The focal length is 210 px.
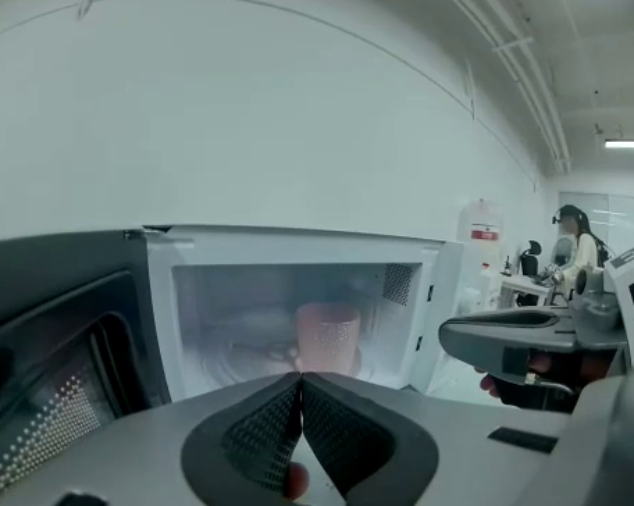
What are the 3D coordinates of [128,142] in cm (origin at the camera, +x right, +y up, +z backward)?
(-62.7, 39.6, -51.5)

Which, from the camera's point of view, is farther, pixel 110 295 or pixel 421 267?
pixel 421 267

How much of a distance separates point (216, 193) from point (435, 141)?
1.303m

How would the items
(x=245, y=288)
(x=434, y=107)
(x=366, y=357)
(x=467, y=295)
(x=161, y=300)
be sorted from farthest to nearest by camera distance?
(x=434, y=107), (x=245, y=288), (x=366, y=357), (x=467, y=295), (x=161, y=300)

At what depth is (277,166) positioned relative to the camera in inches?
30.11

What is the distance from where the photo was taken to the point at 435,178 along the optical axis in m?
1.191

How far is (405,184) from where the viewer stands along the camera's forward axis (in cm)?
107.2

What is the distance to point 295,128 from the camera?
2.556ft

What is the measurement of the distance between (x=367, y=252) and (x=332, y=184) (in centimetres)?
73.1

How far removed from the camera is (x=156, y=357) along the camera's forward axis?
0.382ft

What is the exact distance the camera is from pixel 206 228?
0.454 feet

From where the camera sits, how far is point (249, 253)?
6.16 inches

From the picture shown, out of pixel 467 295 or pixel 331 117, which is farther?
pixel 331 117

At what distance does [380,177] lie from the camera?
0.991 m

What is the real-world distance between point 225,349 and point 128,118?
0.830 meters

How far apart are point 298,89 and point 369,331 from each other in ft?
3.066

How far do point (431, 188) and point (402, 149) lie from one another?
31.2cm

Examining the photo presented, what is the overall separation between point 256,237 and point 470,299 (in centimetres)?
28.8

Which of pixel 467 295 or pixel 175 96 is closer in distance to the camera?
pixel 467 295

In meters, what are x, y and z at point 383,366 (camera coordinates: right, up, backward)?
(0.105, -0.174, -0.294)

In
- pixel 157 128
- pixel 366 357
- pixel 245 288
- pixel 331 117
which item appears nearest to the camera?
pixel 366 357

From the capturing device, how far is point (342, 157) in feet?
2.913

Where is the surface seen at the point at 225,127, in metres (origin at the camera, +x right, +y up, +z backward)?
(-0.318, 0.462, -0.662)
